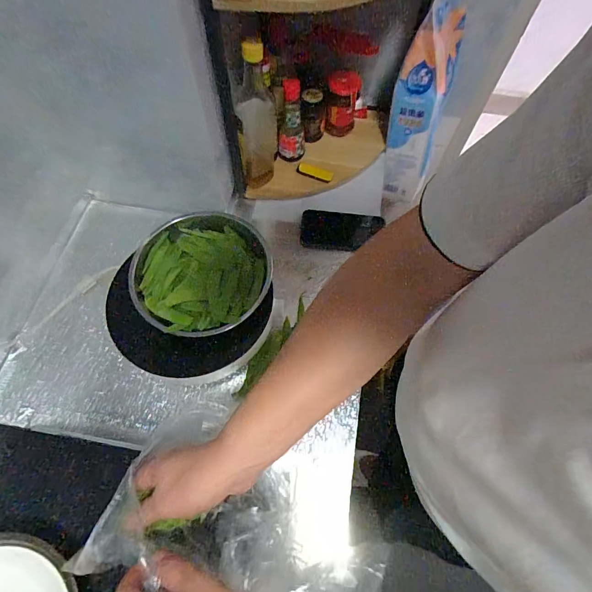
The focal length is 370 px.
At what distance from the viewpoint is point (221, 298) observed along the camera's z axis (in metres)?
0.546

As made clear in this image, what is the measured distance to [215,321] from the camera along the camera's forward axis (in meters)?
0.531

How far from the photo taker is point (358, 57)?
2.223 ft

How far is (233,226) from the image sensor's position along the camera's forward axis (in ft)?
2.024

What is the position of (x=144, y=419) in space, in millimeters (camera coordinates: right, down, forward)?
(-232, 188, 559)

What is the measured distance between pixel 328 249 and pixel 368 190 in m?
0.246

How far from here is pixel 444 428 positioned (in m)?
0.319

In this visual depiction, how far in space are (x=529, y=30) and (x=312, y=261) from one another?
60.5cm

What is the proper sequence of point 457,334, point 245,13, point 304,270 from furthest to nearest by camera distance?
1. point 304,270
2. point 245,13
3. point 457,334

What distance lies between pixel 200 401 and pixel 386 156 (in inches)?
24.51

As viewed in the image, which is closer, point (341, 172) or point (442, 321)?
point (442, 321)

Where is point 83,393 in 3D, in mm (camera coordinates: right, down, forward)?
(-337, 154, 579)

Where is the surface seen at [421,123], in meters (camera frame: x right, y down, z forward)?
(0.252, -0.347, 0.737)

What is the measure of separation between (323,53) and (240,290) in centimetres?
41.7

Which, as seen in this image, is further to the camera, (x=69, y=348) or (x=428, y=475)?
(x=69, y=348)

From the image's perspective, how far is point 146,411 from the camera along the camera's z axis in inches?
22.22

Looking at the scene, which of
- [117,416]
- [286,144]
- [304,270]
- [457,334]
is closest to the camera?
[457,334]

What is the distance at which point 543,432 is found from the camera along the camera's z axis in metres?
0.219

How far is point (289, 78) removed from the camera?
2.108 ft

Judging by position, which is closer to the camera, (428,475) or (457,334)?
(457,334)

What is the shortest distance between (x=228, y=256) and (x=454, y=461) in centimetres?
41.9

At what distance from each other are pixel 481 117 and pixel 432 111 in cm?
22.7

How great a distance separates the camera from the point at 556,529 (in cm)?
21.3
